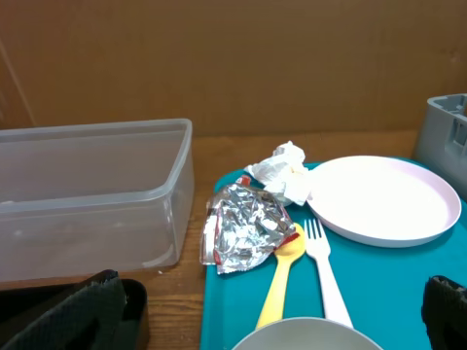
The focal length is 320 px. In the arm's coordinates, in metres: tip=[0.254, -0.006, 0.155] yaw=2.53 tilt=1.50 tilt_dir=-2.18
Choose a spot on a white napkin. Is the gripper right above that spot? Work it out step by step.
White napkin: at (280, 171)
Going straight down, the gripper lands: below the image
Error right in the image ≈ 0.006 m
Error up in the image ≈ 0.266 m
Image right, in the arm's axes = (cos(yaw), sin(yaw)) = (cos(2.53), sin(2.53)) = (-0.819, 0.574)
Image up, in the arm's axes = (-sin(yaw), cos(yaw)) = (-0.574, -0.819)
Move = error right · image right + error up · image up = 0.006 · (-0.819, 0.574) + 0.266 · (-0.574, -0.819) = (-0.158, -0.214) m
Target = tip + move = (0.254, -0.006) + (-0.158, -0.214) = (0.096, -0.220) m
Distance to move = √((-0.158)² + (-0.214)²) = 0.266 m
Lined up (within 0.02 m)? 0.266 ≥ 0.02, so no
